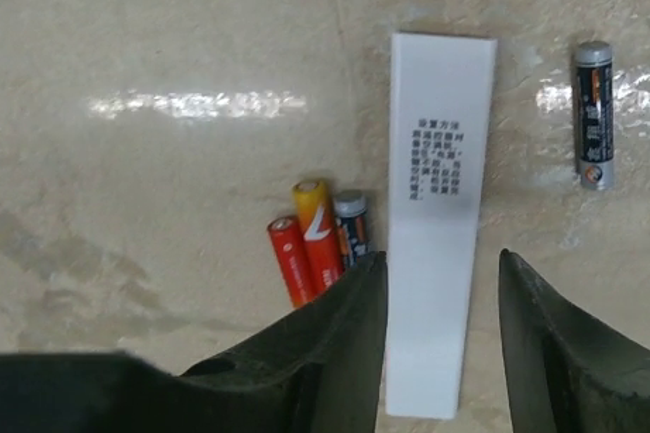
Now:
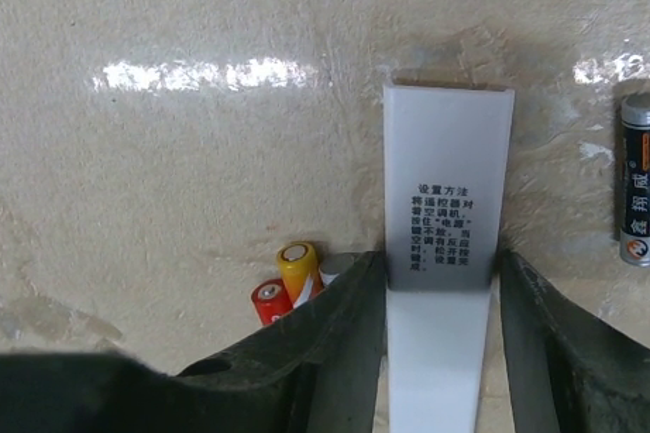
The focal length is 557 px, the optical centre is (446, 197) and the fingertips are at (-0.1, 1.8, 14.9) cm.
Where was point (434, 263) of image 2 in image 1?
[430, 192]
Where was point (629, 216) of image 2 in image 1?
[586, 145]
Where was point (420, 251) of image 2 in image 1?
[418, 181]
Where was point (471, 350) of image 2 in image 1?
[460, 281]
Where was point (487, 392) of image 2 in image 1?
[472, 325]
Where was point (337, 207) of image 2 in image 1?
[342, 146]
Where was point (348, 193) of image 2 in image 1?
[352, 134]
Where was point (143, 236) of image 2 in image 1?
[172, 177]
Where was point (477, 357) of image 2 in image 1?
[465, 289]
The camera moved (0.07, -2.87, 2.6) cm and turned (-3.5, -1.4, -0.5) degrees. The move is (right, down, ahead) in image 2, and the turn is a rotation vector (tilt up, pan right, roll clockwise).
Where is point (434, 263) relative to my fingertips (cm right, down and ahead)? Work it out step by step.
Same point in image 1: (430, 192)
Lens distortion: small
Corrected for the turn = (430, 192) rotated by (3.5, 1.4, 0.5) degrees = (444, 158)
Parallax in y = 158 - 263 = -105 px
Pixels from centre = 158 - 197 = -39 px
Depth = (focal length · move down - pixels from centre · move ahead) / parallax = (557 · (-2.87) - (-39) · 2.6) / (-105) = (-1598.59 - (-101.4)) / (-105) = -1497.19 / (-105) = 14.3 cm
Right of the camera = (x - centre x) · depth / focal length = (434 - 446) · 14.3 / 557 = -0.3 cm
Down from the camera = (y - centre y) · depth / focal length = (263 - 197) · 14.3 / 557 = 1.7 cm
Offset = (right, down, depth) - fingertips = (-0.3, 1.7, 14.3) - (-0.1, 1.8, 14.9) = (-0.2, -0.1, -0.6) cm
Would the fingertips close on that exact spot? yes
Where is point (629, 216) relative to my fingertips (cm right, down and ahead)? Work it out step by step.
Same point in image 1: (586, 145)
Lens distortion: small
Corrected for the turn = (586, 145) rotated by (3.5, 1.4, 0.5) degrees = (602, 111)
Parallax in y = 111 - 216 = -105 px
Pixels from centre = 111 - 197 = -86 px
Depth = (focal length · move down - pixels from centre · move ahead) / parallax = (557 · (-2.87) - (-86) · 2.6) / (-105) = (-1598.59 - (-223.6)) / (-105) = -1374.99 / (-105) = 13.1 cm
Right of the camera = (x - centre x) · depth / focal length = (629 - 446) · 13.1 / 557 = 4.3 cm
Down from the camera = (y - centre y) · depth / focal length = (216 - 197) · 13.1 / 557 = 0.4 cm
Offset = (right, down, depth) - fingertips = (4.3, 0.4, 13.1) - (-0.1, 1.8, 14.9) = (4.4, -1.4, -1.8) cm
Would the fingertips close on that exact spot? no
